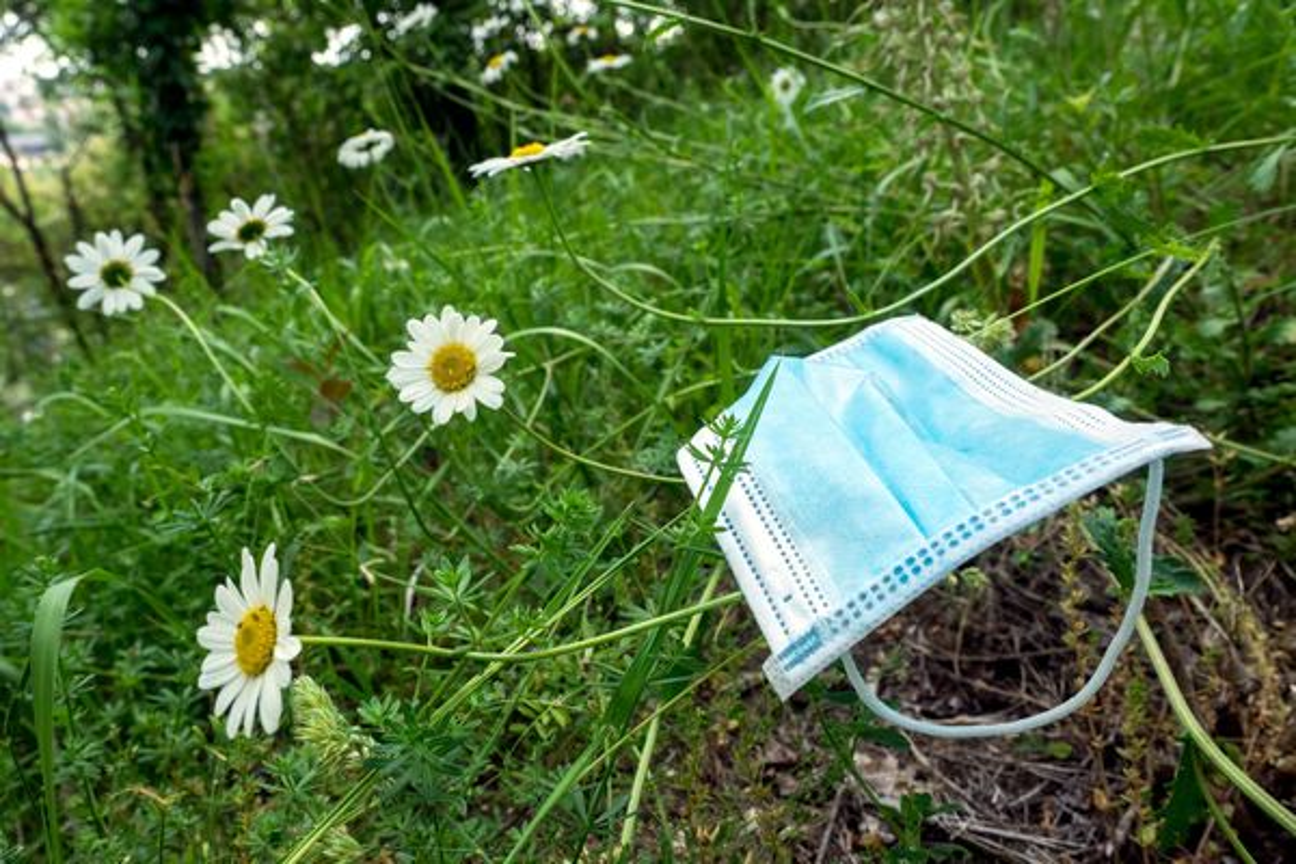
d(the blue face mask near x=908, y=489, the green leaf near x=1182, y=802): 0.13 m
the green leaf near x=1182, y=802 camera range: 0.41 m
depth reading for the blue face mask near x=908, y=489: 0.39 m
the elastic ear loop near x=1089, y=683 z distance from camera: 0.35 m
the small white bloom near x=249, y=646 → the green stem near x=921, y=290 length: 0.26 m
